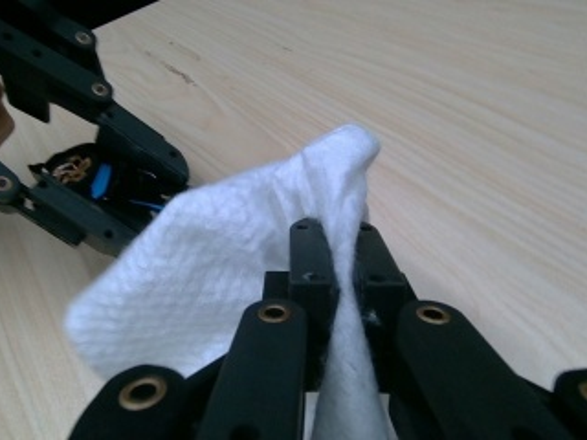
greater camera distance (the white wipe at pixel x=215, y=257, pixel x=292, y=33)	pixel x=292, y=33
camera-to-pixel x=542, y=352 distance (centimeters)	14.8
the white wipe at pixel x=215, y=257–pixel x=292, y=33 distance (centimeters)	29.6
pixel x=353, y=153 range from camera (centimeters)	10.5
pixel x=367, y=242 or pixel x=215, y=110 farther away	pixel x=215, y=110
